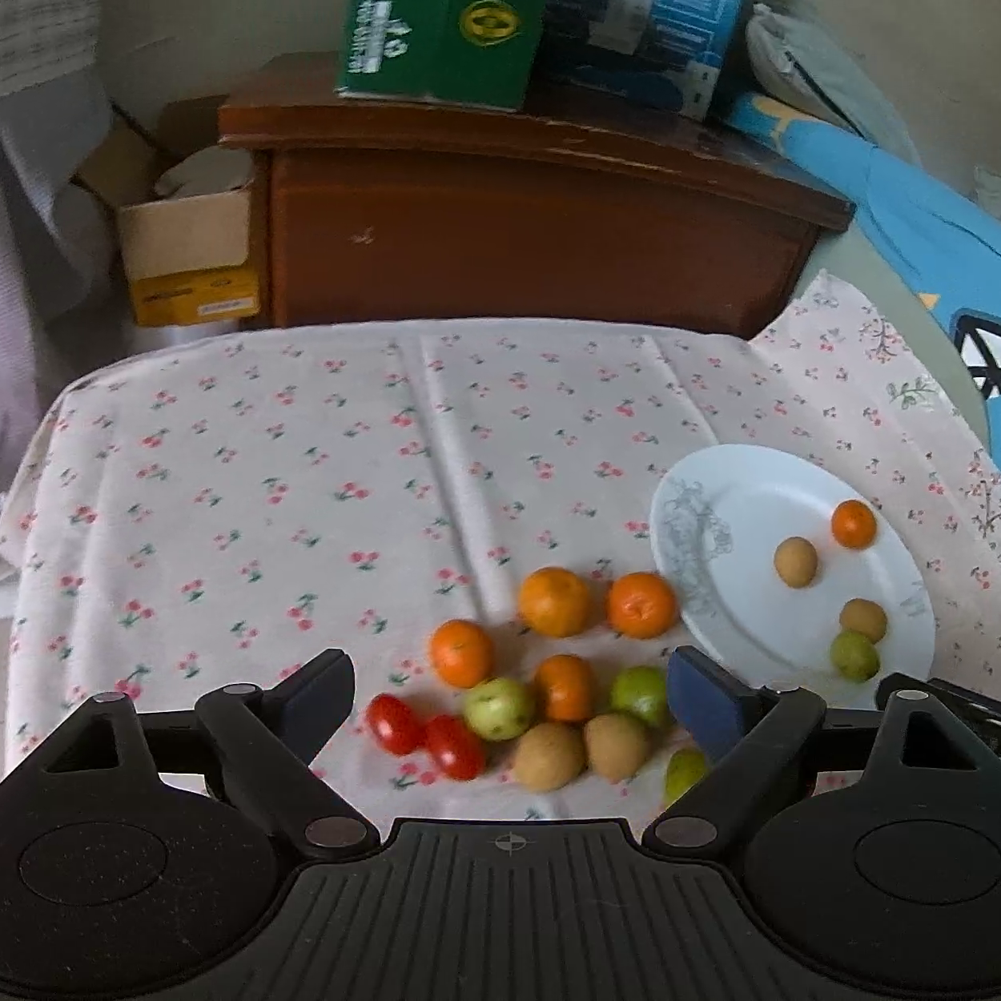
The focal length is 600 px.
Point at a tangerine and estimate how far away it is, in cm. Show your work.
Position in the image: (460, 648)
Edges: (461, 620), (461, 688)
Span in the image = 688 − 620 = 68 px
True span ≈ 2.9 cm
Distance from the camera = focal length × true span ÷ span in the image = 600 × 2.9 ÷ 68 = 25.6 cm
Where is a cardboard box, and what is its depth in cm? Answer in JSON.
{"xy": [433, 30], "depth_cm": 26.3}
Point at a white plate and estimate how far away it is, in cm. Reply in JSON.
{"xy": [727, 504], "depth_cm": 36.3}
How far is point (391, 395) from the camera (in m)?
0.372
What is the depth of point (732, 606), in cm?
30.9
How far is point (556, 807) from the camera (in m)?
0.225
